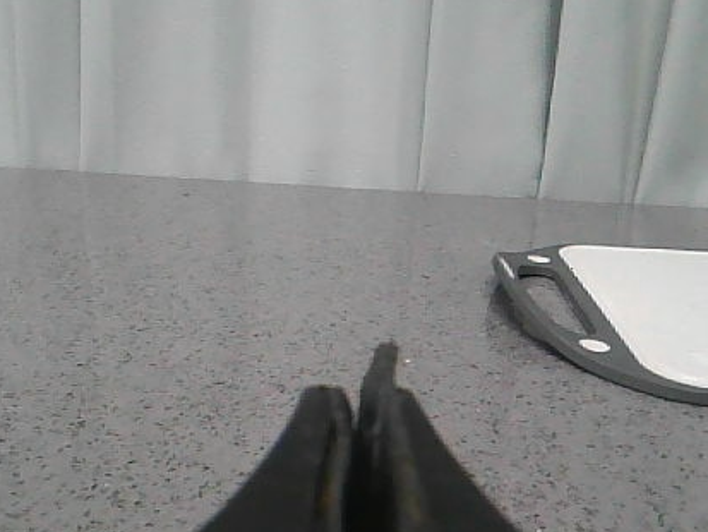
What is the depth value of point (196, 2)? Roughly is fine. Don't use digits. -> seventy-four centimetres
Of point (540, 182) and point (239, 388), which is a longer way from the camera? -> point (540, 182)
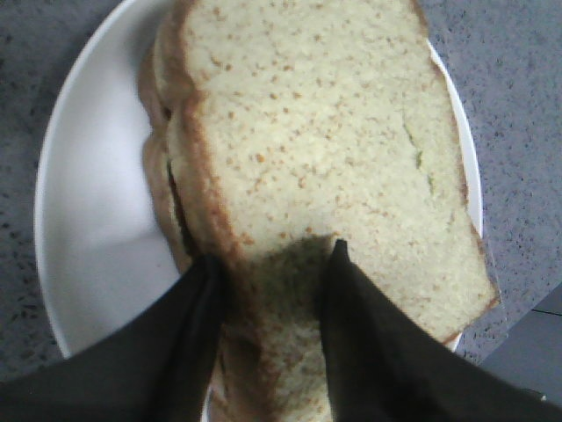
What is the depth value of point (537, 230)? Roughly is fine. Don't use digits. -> twenty-seven centimetres
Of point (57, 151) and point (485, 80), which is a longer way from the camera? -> point (485, 80)
